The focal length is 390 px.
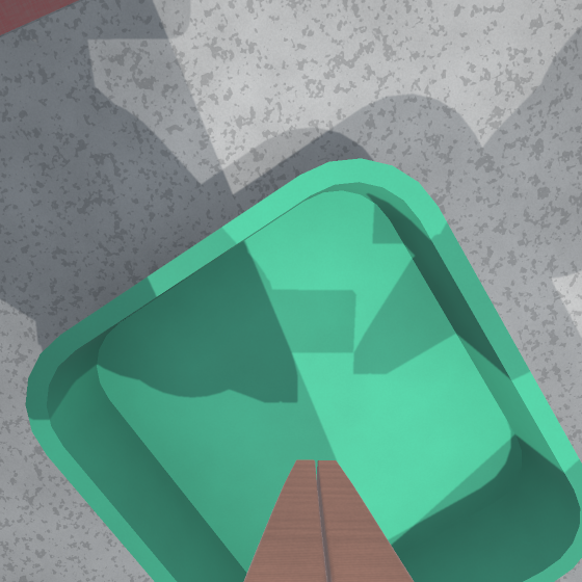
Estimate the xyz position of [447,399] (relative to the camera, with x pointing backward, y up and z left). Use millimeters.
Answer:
(-189, -53, -77)

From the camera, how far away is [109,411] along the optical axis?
182mm

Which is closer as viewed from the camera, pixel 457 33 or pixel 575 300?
pixel 457 33

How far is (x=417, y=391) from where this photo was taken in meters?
0.188

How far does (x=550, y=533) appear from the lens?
0.170 meters

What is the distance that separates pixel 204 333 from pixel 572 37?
205mm

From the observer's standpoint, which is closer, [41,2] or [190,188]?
[190,188]

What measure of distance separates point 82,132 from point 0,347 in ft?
0.355

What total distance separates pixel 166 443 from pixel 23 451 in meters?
0.073

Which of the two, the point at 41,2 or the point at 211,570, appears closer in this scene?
the point at 211,570

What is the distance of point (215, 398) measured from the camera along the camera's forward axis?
0.187 m

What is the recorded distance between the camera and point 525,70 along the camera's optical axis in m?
0.166

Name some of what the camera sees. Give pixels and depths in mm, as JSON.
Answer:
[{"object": "tray", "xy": [314, 376], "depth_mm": 186}]

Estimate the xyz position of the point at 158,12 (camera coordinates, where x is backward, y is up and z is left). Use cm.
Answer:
(-15.9, 11.5, 5.5)

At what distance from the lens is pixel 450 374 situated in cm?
18.7

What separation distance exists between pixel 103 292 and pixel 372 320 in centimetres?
12.6

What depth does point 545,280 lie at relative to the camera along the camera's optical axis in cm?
18.2

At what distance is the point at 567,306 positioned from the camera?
7.28 inches
